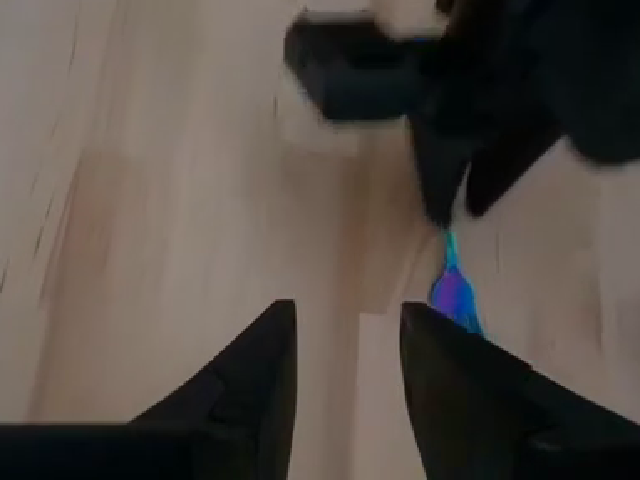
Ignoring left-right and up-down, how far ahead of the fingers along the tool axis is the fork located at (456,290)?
Roughly 15.4cm ahead of the tips.
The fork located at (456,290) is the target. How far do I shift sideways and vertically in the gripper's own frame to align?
Go 6.4cm to the right and 6.4cm down.
